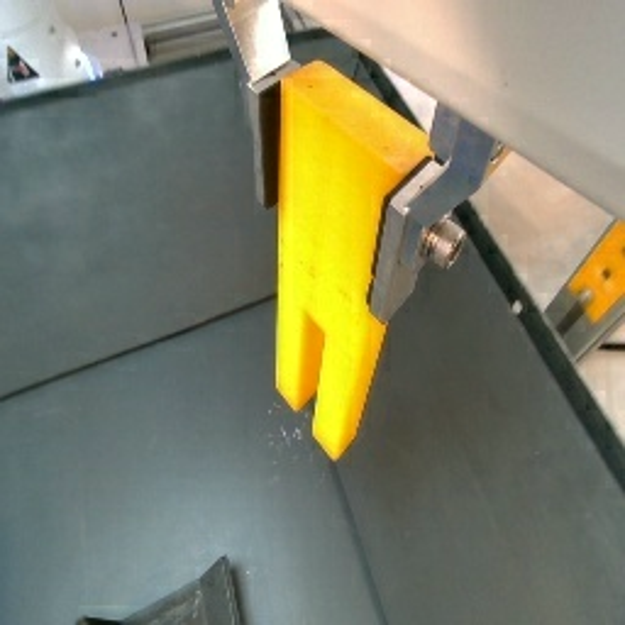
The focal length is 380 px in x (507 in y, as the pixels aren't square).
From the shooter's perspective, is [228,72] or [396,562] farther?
[228,72]

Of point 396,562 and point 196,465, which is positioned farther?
point 196,465

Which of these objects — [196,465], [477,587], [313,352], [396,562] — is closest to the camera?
[313,352]

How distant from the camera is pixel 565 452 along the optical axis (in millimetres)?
270

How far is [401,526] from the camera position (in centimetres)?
33.6

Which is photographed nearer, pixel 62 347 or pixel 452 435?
pixel 452 435

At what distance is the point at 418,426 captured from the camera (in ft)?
1.113

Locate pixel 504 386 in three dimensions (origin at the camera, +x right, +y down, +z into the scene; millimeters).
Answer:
(157, 43, 300)

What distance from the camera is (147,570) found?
0.356 meters

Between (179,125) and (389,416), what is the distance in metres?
0.319

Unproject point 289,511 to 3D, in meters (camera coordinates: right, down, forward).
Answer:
(-0.016, 0.147, 0.380)

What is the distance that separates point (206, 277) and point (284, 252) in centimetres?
30.3

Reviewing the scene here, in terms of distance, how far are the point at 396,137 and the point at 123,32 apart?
0.814m

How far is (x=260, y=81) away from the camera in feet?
0.414

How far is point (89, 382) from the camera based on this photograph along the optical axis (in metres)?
0.433

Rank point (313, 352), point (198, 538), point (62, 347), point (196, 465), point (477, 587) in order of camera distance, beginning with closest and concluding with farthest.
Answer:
1. point (313, 352)
2. point (477, 587)
3. point (198, 538)
4. point (196, 465)
5. point (62, 347)

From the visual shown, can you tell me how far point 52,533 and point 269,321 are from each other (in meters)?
0.274

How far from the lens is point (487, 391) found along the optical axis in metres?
0.308

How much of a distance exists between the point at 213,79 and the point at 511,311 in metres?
0.347

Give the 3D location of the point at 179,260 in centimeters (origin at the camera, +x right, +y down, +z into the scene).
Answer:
(-14.5, -4.8, 44.0)

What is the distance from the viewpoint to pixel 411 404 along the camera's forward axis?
1.138ft

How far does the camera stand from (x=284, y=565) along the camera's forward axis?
36.0cm

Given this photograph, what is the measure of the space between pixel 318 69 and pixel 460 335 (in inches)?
9.64
